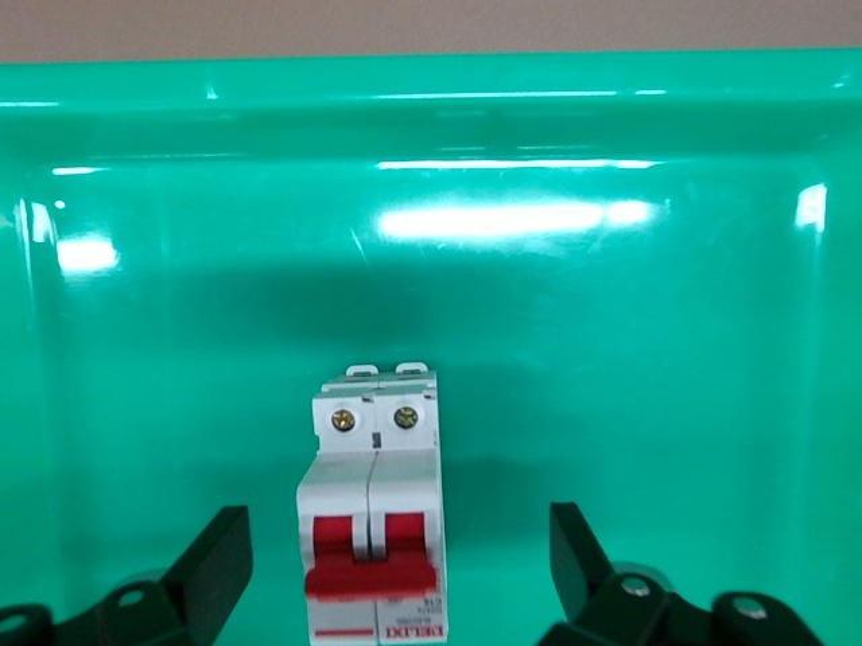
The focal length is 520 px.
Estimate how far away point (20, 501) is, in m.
0.187
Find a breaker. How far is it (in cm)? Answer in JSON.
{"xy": [369, 494], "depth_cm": 13.4}
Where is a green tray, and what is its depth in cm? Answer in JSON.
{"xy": [612, 241], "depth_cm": 18.3}
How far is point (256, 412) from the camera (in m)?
0.192
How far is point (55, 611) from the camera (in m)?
0.199
